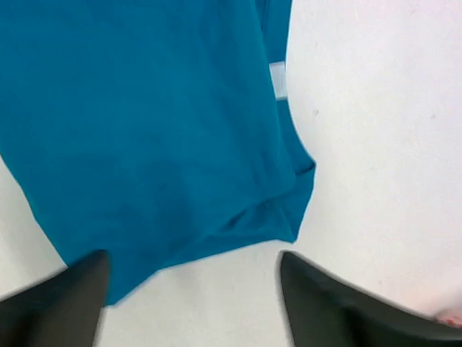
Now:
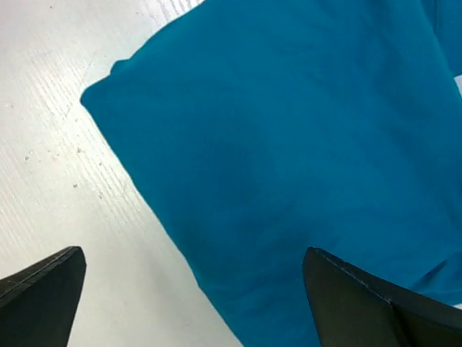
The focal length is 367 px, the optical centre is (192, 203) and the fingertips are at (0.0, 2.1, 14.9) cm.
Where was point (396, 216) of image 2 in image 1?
[214, 170]
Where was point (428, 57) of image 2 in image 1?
[250, 41]
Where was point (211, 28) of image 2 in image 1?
out of view
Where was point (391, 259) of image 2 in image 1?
[206, 205]
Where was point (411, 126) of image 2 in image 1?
[233, 96]
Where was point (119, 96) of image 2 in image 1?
out of view
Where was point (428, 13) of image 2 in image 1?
[257, 5]
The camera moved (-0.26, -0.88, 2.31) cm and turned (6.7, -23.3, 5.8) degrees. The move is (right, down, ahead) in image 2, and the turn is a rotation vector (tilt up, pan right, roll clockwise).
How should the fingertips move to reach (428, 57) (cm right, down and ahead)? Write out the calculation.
Match in image 1: (250, 41)
Lens distortion: small, but the parallax is too slight for a reliable depth
Depth by eye ≈ 18.9 cm
Right of the camera ≈ 12.3 cm
Down from the camera ≈ -7.6 cm
Offset = (right, down, depth) − fingertips = (12.3, -7.6, 18.9) − (0.0, 2.1, 14.9) = (12.3, -9.7, 4.0) cm
Would the fingertips close on that exact spot? no
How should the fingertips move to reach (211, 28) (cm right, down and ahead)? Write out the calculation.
Match in image 1: out of view, so can't triangulate
Depth by eye ≈ 20.2 cm
Right of the camera = (x − centre x) × depth ÷ focal length = (211 − 192) × 20.2 ÷ 367 = 1.0 cm
Down from the camera = (y − centre y) × depth ÷ focal length = (28 − 203) × 20.2 ÷ 367 = -9.6 cm
Offset = (right, down, depth) − fingertips = (1.0, -9.6, 20.2) − (0.0, 2.1, 14.9) = (1.0, -11.7, 5.3) cm
Would the fingertips close on that exact spot? no
